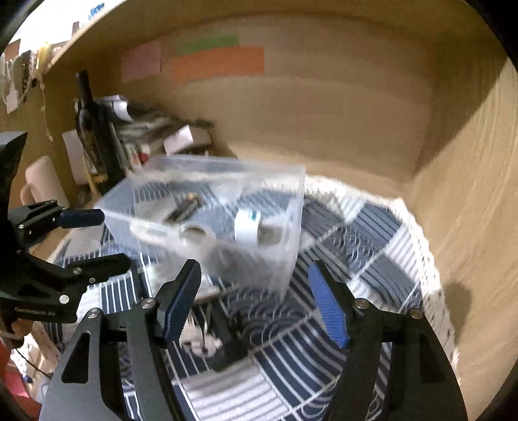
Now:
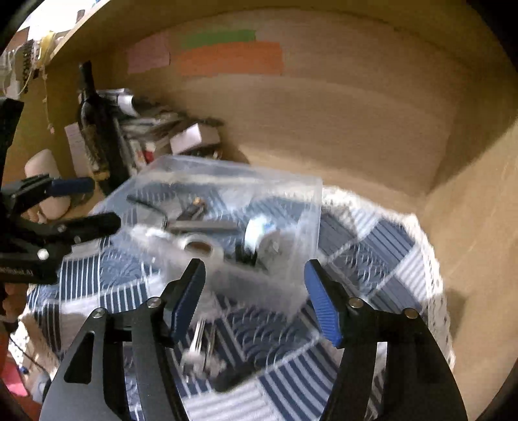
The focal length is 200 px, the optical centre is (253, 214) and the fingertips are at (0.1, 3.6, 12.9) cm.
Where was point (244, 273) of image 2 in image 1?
[237, 257]
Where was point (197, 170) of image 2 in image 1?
[190, 168]
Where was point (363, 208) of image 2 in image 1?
[349, 194]
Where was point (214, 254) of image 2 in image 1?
[208, 239]
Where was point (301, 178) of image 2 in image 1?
[288, 170]
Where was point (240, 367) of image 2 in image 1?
[237, 343]
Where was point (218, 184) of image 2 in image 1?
[210, 179]
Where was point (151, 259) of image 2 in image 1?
[149, 250]
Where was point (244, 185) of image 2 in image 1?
[235, 179]
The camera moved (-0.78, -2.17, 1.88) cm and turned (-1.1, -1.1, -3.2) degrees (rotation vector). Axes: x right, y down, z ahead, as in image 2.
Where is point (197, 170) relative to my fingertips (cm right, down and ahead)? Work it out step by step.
Same point in image 1: (190, 168)
Lens distortion: small
With the camera's turn undone = (190, 168) rotated by (1.1, 1.1, 3.2) degrees = (197, 161)
Shift in y = 161 - 170 = -9 px, too small to triangulate
Depth by eye ≈ 31.3 cm
Right of the camera ≈ -9.3 cm
Down from the camera ≈ -7.2 cm
From the fingertips = (right, down, depth) - fingertips = (-9.3, -7.2, 31.3) - (0.1, 3.6, 12.9) = (-9.4, -10.8, 18.4) cm
Would the fingertips close on that exact spot? no
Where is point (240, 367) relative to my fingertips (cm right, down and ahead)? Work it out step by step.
Same point in image 1: (237, 343)
Lens distortion: too large to triangulate
Depth by eye ≈ 14.5 cm
Right of the camera ≈ -1.2 cm
Down from the camera ≈ 14.1 cm
From the fingertips = (right, down, depth) - fingertips = (-1.2, 14.1, 14.5) - (0.1, 3.6, 12.9) = (-1.3, 10.5, 1.6) cm
Would the fingertips close on that exact spot? no
